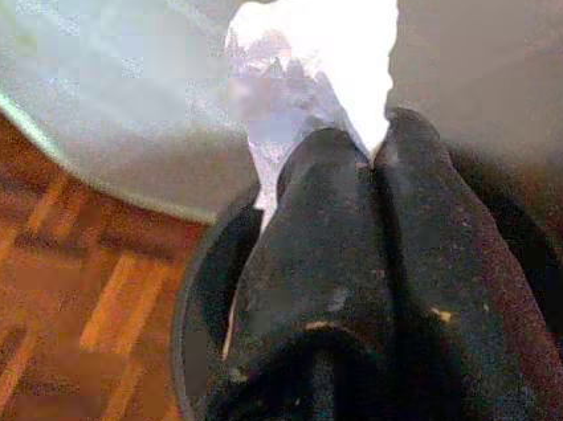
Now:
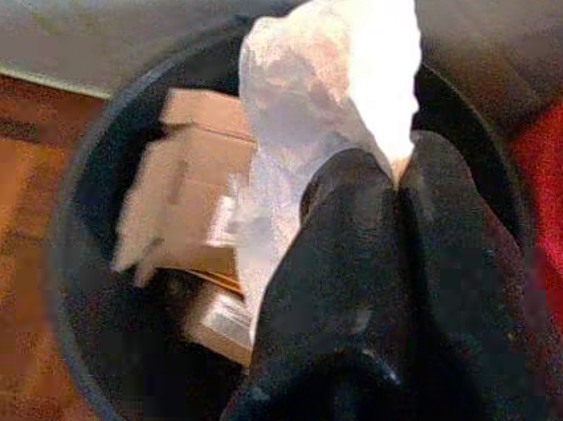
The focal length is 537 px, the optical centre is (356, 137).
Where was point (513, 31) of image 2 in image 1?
[557, 146]
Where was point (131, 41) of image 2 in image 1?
[247, 172]
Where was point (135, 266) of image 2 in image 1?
hidden
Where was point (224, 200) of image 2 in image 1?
hidden
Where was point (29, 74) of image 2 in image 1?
[168, 205]
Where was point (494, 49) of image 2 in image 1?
[546, 163]
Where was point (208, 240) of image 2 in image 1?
hidden
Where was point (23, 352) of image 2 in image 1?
out of view
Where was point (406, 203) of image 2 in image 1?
on the gripper
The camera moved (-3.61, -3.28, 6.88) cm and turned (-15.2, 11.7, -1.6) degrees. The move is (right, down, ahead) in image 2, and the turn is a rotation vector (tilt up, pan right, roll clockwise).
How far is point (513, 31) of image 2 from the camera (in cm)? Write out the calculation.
Match in image 1: (557, 146)
Lens distortion: small
Without the rotation = (557, 146) rotated by (15.2, -11.7, 1.6) degrees = (444, 8)
Parallax in x = 444 − 513 = -69 px
Pixels from centre = 444 − 356 = 88 px
Depth = (focal length × move right − pixels from centre × move ahead) ÷ parallax = (537 × (-3.61) − 88 × 6.88) ÷ (-69) = (-1938.57 − 605.44) ÷ (-69) = -2544.01 ÷ (-69) = 36.9 cm
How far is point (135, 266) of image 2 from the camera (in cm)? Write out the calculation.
Match in image 1: hidden, so can't triangulate
Depth ≈ 38.6 cm
